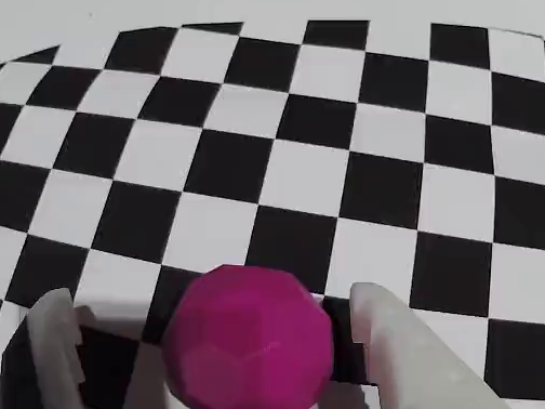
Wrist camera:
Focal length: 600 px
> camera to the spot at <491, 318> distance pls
Approximately 131mm.
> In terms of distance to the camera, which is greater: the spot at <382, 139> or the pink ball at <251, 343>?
The spot at <382, 139>.
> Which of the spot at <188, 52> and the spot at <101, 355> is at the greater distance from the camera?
The spot at <188, 52>.
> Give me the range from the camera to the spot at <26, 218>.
Approximately 151mm.
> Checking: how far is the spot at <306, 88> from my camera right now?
Approximately 169mm.
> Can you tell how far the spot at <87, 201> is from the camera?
Approximately 152mm.
